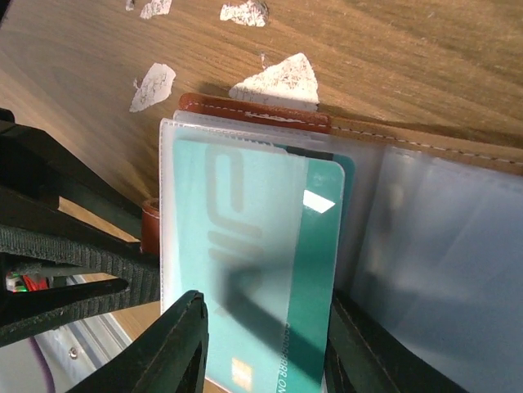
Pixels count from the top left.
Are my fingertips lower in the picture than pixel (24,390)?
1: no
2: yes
1

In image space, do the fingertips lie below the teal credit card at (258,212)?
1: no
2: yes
2

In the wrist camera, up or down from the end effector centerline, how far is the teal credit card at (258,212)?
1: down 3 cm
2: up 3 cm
2

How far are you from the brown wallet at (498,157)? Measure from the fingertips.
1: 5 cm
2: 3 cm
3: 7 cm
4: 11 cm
3

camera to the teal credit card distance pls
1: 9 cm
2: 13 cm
1

